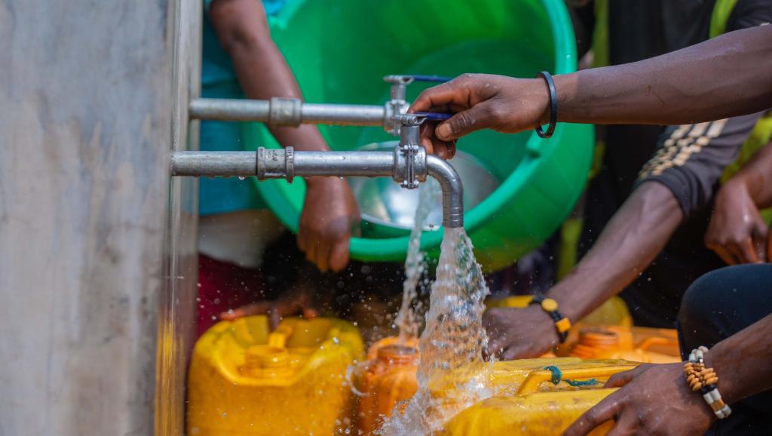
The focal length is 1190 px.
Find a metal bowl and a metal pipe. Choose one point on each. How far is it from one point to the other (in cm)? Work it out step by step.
Metal bowl: at (405, 201), depth ≈ 207.9 cm
Metal pipe: at (331, 165), depth ≈ 133.6 cm
Offset in the image plane ≈ 10.0 cm
Depth offset = 207.9 - 133.6 = 74.3 cm
Total distance = √(offset in the image plane² + depth offset²) = √(10.0² + 74.3²) = 75.0 cm
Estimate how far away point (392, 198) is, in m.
2.09
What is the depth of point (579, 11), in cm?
222.7
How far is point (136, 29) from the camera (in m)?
1.22
